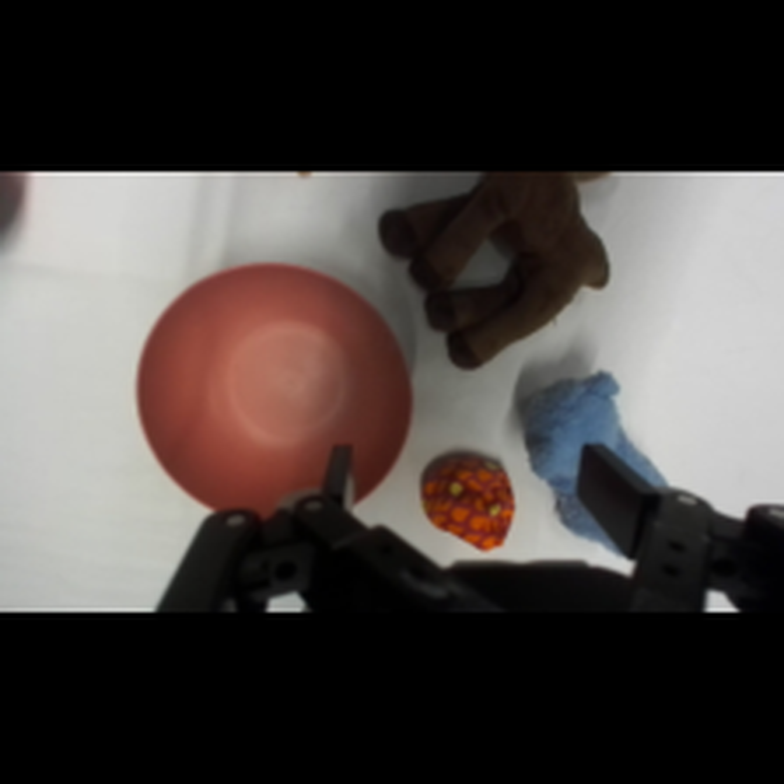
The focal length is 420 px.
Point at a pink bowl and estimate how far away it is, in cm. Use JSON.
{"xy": [250, 383], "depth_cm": 32.8}
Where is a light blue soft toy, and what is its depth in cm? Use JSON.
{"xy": [565, 418], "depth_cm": 27.5}
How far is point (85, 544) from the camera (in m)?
0.36
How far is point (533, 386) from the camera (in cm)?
34.4
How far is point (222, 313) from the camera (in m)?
0.29
